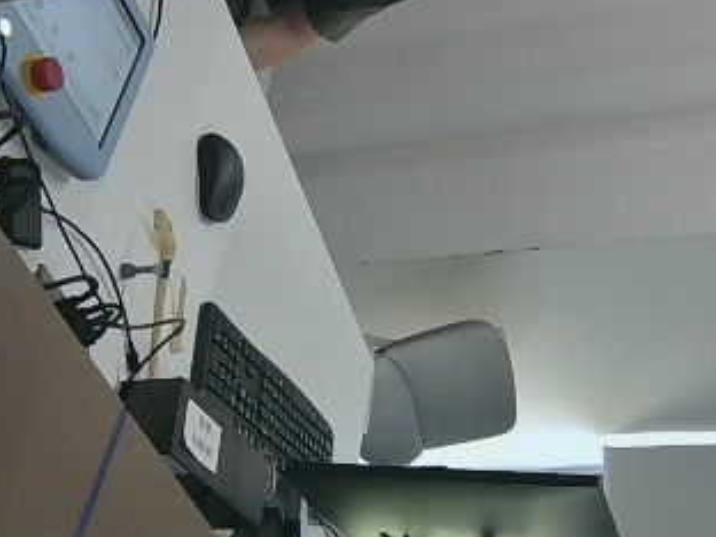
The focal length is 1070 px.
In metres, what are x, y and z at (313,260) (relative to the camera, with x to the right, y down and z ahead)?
(-0.068, -0.012, 1.625)

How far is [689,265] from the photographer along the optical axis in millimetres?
2383

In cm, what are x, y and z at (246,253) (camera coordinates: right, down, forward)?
(-14.4, -1.9, 138.5)

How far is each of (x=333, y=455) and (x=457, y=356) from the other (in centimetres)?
84.2

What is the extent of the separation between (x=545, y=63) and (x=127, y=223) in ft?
6.029

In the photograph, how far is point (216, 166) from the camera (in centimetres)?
126.4

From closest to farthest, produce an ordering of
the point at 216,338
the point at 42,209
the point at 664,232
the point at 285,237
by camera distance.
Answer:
the point at 42,209, the point at 216,338, the point at 285,237, the point at 664,232

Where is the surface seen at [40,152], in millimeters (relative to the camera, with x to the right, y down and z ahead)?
(-283, -103, 955)

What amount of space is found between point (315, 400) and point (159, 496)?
2.280 ft

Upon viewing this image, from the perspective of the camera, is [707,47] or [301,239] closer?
[301,239]

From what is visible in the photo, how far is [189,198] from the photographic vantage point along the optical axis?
1.237m

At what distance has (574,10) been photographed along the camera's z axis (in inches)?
108.40

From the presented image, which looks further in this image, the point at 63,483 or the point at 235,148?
the point at 235,148

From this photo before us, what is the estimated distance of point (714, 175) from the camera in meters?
2.401

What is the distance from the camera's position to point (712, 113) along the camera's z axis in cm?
250.4

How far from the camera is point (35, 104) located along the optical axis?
0.904 m

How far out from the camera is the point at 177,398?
102.8 cm

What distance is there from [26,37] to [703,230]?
1.751 meters

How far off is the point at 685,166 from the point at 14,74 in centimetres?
187.1

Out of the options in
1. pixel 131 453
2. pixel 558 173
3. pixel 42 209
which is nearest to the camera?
pixel 131 453

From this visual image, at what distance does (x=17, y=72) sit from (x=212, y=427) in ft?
1.334

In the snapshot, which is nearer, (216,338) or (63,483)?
(63,483)

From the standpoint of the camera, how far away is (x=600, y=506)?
40.79 inches
